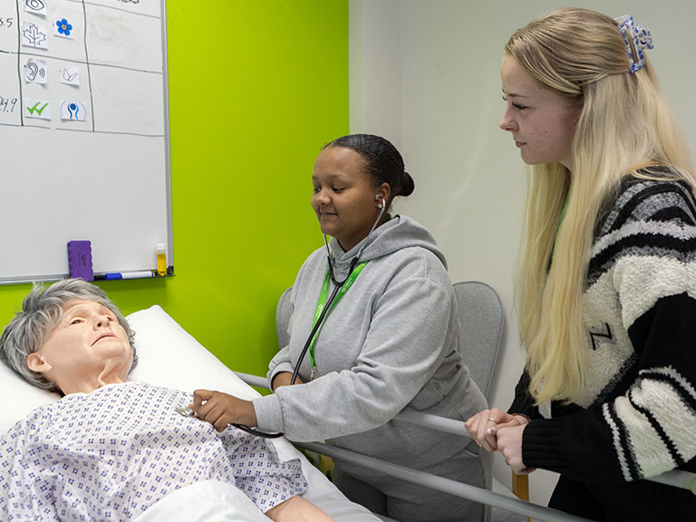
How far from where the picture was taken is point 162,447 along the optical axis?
1.25 m

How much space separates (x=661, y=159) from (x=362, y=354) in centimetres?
70

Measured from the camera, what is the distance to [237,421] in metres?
1.34

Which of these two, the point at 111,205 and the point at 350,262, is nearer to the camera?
the point at 350,262

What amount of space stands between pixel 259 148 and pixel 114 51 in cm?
64

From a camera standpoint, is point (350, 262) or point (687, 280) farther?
point (350, 262)

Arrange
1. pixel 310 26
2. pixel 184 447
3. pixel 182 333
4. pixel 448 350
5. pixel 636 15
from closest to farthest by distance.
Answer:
pixel 184 447, pixel 448 350, pixel 182 333, pixel 636 15, pixel 310 26

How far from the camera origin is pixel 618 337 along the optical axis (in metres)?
1.03

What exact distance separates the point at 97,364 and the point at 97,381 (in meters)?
0.05

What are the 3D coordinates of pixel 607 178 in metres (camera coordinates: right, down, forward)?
(0.39, -0.12, 1.01)

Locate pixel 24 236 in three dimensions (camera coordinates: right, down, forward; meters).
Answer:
(-0.96, -0.07, 1.95)

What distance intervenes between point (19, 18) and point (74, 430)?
1.31m

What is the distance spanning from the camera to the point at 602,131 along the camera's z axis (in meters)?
1.04

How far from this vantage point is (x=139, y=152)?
220 cm

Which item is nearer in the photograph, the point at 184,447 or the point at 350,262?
the point at 184,447

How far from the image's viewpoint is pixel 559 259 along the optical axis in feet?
3.51

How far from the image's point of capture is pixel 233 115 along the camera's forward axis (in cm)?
246

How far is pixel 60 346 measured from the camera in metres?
1.43

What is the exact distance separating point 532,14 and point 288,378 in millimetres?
1712

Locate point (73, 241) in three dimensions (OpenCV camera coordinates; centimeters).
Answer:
(-85, -6, 204)

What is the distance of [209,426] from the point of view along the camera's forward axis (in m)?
1.32

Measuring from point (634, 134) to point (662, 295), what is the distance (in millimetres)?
277

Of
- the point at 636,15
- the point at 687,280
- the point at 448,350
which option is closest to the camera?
the point at 687,280
